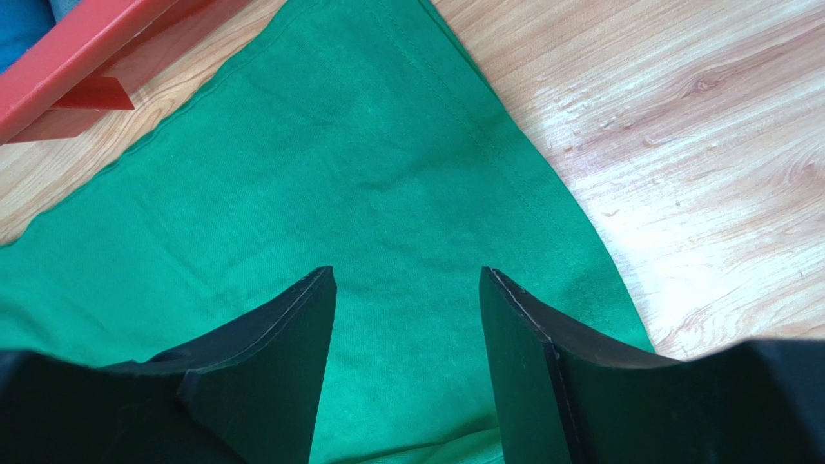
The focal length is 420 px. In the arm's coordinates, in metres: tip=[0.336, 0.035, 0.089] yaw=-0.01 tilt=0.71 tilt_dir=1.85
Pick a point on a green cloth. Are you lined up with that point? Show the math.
Green cloth: pixel (345, 156)
Going straight down, the gripper lands at: (440, 234)
Offset right in the image ≈ -0.051 m
Offset up in the image ≈ 0.040 m
Image right, in the arm's axes = (cos(yaw), sin(yaw)) = (cos(-0.01), sin(-0.01)) = (1.000, -0.010)
Image up, in the arm's axes = (-sin(yaw), cos(yaw)) = (0.010, 1.000)
Move = offset right * image right + offset up * image up = -0.051 * (1.000, -0.010) + 0.040 * (0.010, 1.000) = (-0.051, 0.041) m
Goal = tip + move = (0.336, 0.035) + (-0.051, 0.041) = (0.285, 0.076) m
Length of the move = sqrt((-0.051)^2 + 0.041^2) = 0.065 m
Lined up (within 0.02 m)? 0.065 >= 0.02, so no
